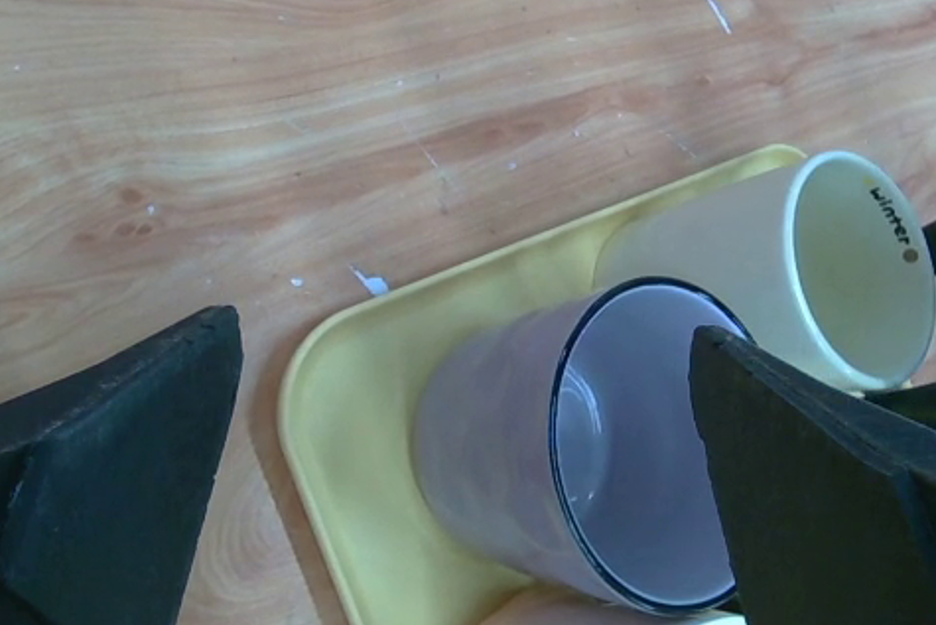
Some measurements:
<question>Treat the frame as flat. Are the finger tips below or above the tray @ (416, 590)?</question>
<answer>Above.</answer>
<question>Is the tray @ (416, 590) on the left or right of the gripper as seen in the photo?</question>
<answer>Left.</answer>
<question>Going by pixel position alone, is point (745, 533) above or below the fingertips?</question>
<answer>Below.</answer>
